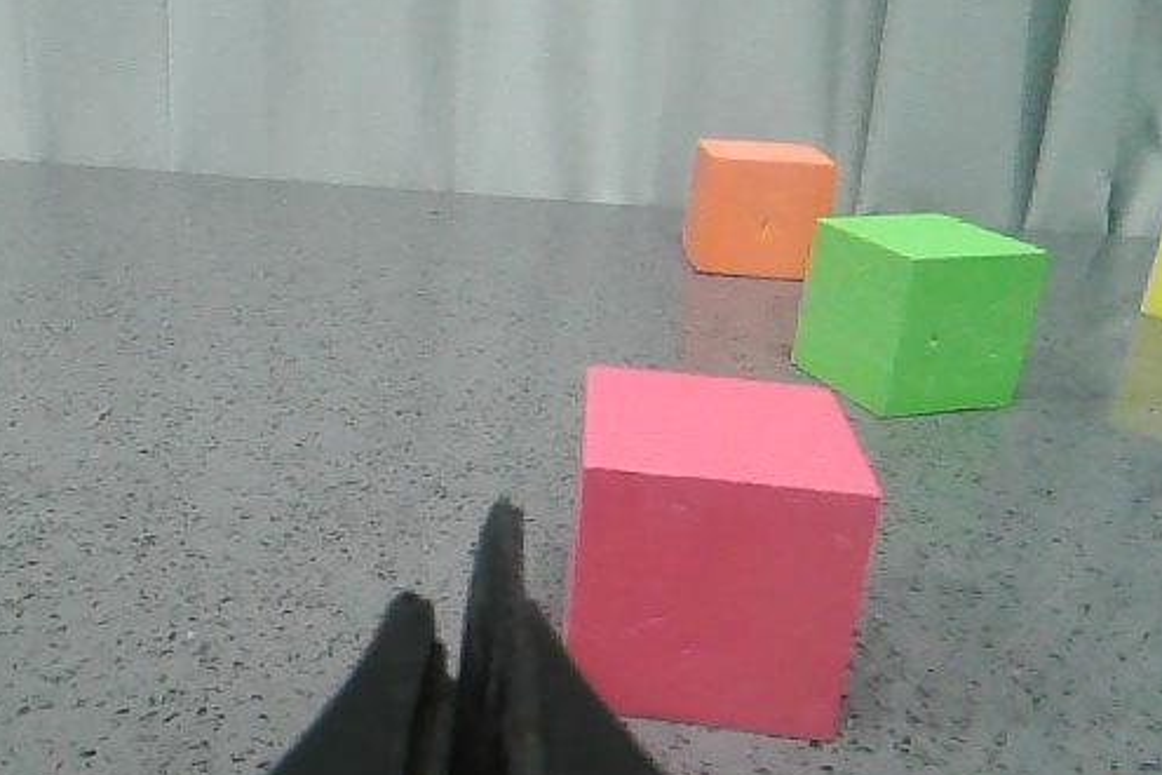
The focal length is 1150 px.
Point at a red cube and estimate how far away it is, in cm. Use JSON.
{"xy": [726, 492], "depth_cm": 23.5}
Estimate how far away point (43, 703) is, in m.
0.250
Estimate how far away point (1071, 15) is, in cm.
69.7
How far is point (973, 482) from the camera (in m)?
0.383
